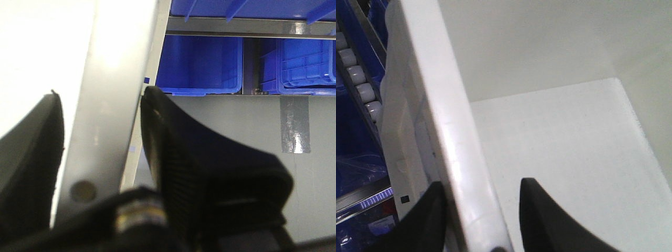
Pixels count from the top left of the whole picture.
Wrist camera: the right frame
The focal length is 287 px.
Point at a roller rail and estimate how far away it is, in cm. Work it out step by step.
Pixel: (353, 70)
Endpoints: (341, 78), (364, 65)
Apparent size = sqrt((364 - 341)^2 + (78 - 65)^2) = 26 px
Real size: about 4.6 cm
Distance = focal length * real size / apparent size = 287 * 4.6 / 26 = 50.8 cm
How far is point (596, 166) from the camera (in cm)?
38.4
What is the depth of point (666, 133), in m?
0.407
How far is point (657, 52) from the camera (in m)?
0.379
